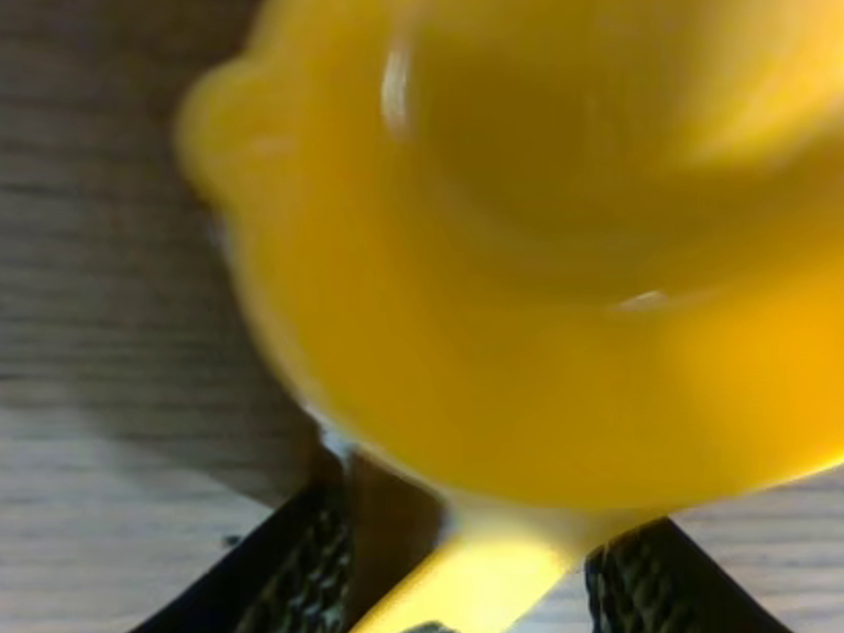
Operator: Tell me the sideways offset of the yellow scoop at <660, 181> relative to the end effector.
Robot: 21 millimeters to the right
